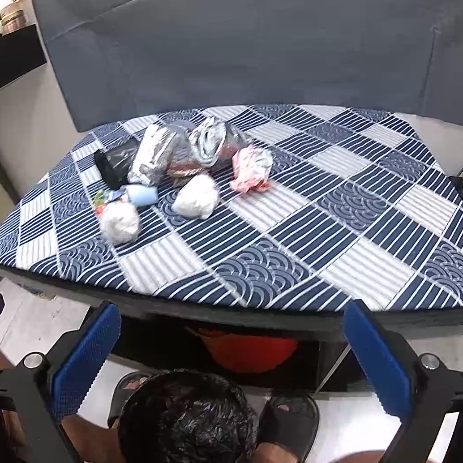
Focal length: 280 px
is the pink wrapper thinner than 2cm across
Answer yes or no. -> no
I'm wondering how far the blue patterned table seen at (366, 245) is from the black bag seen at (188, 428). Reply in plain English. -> Around 50.7cm.
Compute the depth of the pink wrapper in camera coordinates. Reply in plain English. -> Estimated at 32.8cm.
